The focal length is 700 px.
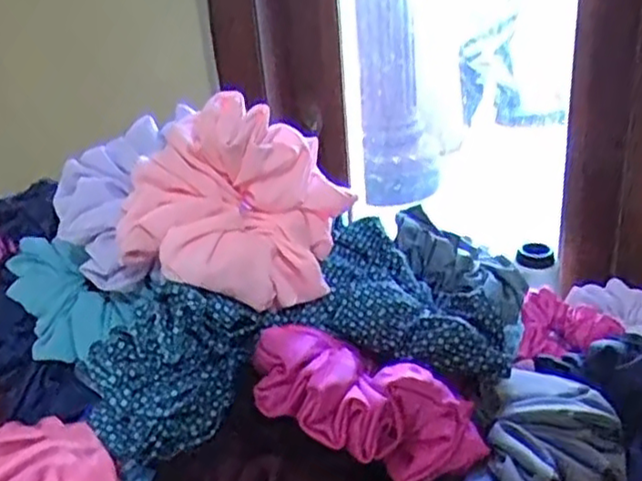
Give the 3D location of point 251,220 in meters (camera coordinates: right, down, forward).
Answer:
(-0.040, -0.011, 0.402)

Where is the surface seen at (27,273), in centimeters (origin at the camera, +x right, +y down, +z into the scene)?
(-19.1, 2.2, 45.5)

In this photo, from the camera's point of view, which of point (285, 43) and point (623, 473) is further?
point (285, 43)

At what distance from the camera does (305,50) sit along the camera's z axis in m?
0.82

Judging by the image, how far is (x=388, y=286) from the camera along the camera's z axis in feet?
1.40

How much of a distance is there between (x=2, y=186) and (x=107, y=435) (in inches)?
25.58

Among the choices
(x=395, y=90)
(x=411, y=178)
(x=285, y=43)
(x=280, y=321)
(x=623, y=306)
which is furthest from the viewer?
(x=411, y=178)

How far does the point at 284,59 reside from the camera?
828mm

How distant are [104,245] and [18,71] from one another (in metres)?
0.56

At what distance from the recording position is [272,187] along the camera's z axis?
0.40 m

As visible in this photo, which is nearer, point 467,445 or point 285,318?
point 467,445

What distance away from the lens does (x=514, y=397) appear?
0.41 meters

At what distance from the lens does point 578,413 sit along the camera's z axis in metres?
0.38

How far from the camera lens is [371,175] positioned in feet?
8.71

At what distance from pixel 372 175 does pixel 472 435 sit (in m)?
2.31

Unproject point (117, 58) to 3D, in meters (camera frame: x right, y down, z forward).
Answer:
(-0.241, -0.215, 0.827)

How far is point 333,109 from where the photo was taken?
0.88 m

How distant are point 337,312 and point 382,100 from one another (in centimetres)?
197.1

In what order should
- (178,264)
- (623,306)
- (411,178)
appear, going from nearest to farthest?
(178,264) → (623,306) → (411,178)

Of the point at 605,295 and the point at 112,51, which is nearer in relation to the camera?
the point at 605,295

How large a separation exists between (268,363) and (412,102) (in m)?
2.13

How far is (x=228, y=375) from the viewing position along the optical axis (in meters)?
0.39

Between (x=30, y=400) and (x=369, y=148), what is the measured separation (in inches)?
86.67
